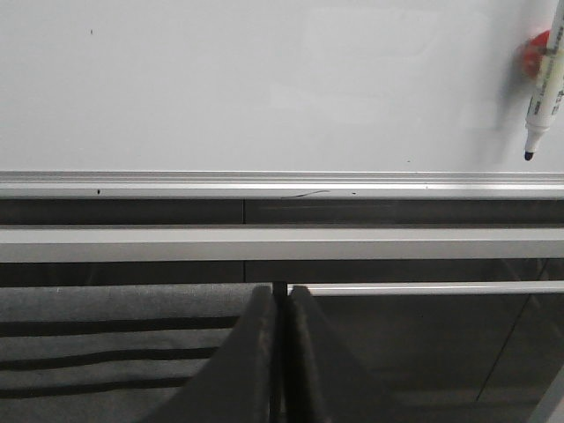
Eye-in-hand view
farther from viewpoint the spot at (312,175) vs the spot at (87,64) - the spot at (312,175)
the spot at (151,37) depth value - 0.231 m
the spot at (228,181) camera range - 0.285 m
